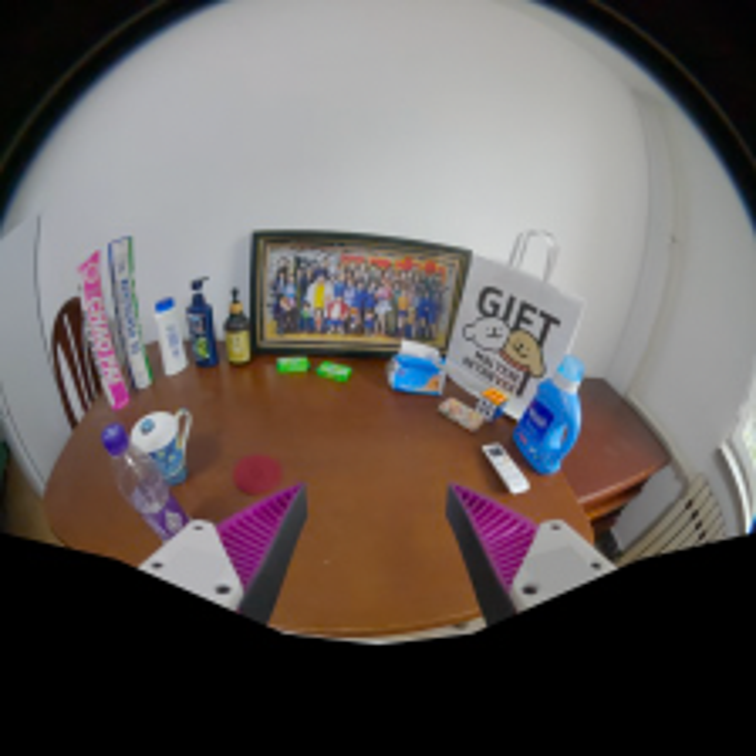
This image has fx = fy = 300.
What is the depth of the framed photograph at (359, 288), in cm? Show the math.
Actual size ≈ 32.0 cm
Opposite edges: (358, 352), (361, 237)
Size in the image = √((361 − 358)² + (352 − 237)²) = 115 px
Distance from the camera = focal length × actual size ÷ size in the image = 300 × 32.0 ÷ 115 = 83.5 cm
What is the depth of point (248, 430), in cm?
55.0
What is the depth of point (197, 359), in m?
0.684
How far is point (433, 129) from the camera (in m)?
0.589
